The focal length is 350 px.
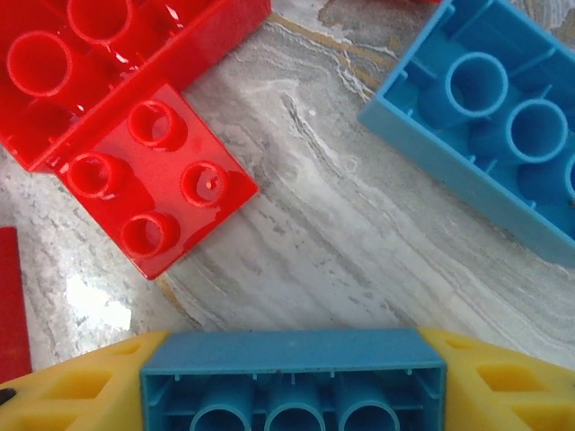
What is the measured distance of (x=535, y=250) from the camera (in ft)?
0.295

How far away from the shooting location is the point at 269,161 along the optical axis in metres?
0.094

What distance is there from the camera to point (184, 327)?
95mm

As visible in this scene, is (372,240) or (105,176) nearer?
(105,176)

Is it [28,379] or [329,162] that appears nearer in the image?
[28,379]

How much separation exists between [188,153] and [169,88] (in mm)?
14

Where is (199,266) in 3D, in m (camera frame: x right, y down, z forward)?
(-0.024, 0.014, 0.095)

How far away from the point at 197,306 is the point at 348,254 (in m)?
0.043

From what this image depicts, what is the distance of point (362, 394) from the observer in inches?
2.83

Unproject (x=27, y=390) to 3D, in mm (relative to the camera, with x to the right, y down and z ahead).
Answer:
(-48, 32, 64)

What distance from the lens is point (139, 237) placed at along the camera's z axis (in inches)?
2.96

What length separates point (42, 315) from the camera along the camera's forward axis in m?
0.094

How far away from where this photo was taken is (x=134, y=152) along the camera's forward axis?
7.5 cm

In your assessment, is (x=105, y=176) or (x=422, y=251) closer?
(x=105, y=176)

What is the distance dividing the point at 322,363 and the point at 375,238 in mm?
38

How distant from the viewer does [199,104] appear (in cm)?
9.2

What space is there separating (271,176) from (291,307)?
0.118ft
